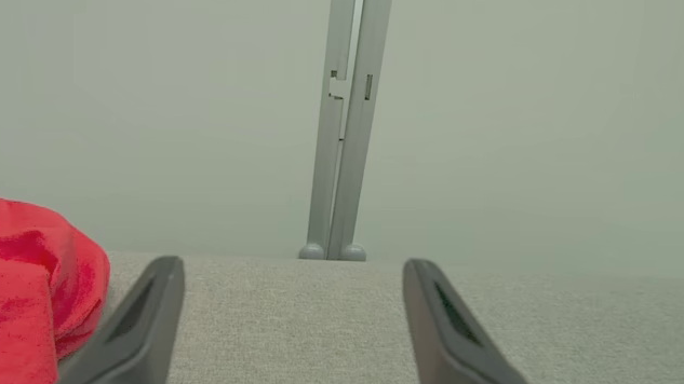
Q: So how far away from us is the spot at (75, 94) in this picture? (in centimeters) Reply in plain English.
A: The distance between the lens and the spot at (75, 94) is 69.5cm.
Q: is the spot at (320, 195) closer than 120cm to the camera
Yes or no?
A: Yes
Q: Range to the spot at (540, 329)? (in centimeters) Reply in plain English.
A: Along the camera's viewing axis, the spot at (540, 329) is 41.8cm out.
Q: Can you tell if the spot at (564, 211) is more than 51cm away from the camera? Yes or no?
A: Yes
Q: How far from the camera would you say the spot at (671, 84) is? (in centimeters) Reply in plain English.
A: The distance from the camera to the spot at (671, 84) is 85.7cm.
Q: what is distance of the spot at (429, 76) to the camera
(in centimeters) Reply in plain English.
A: Looking through the camera, the spot at (429, 76) is about 78.4cm away.
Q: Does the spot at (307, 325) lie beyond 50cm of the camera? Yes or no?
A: No
